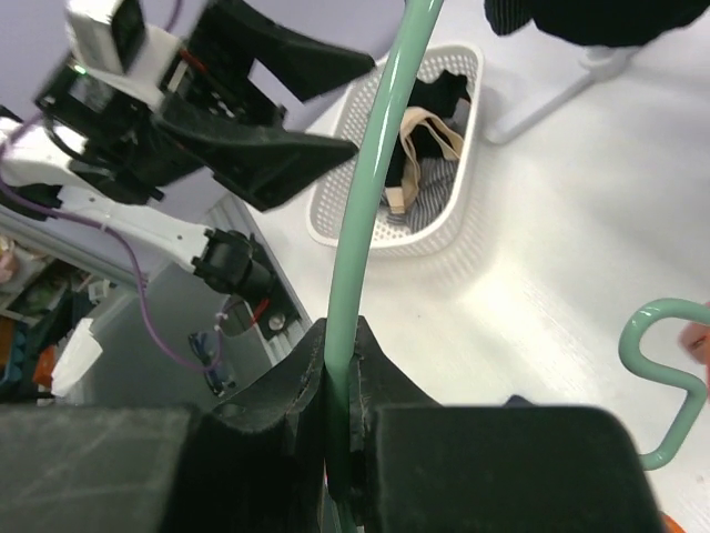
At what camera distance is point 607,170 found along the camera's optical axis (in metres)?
0.543

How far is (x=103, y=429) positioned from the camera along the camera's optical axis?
1.34 inches

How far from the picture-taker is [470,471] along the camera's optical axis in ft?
0.104

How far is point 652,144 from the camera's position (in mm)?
528

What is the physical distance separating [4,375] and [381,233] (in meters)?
2.217

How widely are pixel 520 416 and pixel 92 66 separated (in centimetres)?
32.0

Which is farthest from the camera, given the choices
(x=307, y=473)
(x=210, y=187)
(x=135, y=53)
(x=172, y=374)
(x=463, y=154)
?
(x=210, y=187)

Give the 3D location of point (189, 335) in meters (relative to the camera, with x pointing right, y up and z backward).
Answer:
(-0.296, -0.116, -0.771)

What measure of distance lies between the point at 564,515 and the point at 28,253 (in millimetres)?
2452

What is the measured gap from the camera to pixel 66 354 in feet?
3.126

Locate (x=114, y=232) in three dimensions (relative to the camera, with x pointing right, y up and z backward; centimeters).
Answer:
(-34.4, 5.3, -61.9)

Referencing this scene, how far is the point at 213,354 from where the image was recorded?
736 mm

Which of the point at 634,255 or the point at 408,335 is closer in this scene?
the point at 634,255

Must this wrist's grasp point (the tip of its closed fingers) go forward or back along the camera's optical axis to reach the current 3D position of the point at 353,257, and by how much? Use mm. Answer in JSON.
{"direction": "back", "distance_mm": 49}

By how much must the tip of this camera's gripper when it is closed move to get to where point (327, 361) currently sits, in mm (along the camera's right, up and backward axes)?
(-2, -3, 45)

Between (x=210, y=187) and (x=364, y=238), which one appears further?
(x=210, y=187)

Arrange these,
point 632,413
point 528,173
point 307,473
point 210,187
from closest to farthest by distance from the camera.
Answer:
point 307,473
point 632,413
point 528,173
point 210,187

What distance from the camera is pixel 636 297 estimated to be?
0.467 metres

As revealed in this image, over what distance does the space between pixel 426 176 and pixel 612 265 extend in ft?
0.876

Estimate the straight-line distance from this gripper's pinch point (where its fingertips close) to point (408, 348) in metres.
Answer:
0.439

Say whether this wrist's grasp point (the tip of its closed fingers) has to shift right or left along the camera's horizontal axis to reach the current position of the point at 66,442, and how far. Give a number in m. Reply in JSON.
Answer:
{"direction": "left", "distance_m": 0.017}

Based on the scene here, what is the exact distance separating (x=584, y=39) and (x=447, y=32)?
501 millimetres

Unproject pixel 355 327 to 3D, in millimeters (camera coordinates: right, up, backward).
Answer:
(0, -14, -107)

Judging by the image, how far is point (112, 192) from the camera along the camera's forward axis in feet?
1.300

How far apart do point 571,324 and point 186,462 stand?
1.714 ft

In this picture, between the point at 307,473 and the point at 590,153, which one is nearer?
the point at 307,473

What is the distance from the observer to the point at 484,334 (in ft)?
1.744
